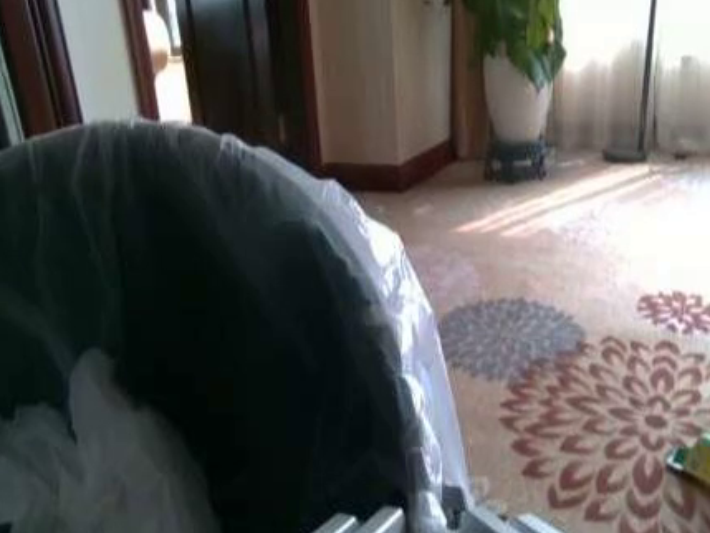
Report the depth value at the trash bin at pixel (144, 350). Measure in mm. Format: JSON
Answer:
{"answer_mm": 224}
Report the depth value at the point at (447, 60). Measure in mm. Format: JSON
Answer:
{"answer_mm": 2933}
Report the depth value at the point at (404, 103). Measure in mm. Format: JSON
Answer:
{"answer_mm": 2576}
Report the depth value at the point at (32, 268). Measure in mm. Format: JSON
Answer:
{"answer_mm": 214}
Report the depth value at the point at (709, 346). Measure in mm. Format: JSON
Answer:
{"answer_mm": 1148}
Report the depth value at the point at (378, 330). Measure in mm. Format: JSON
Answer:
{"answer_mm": 182}
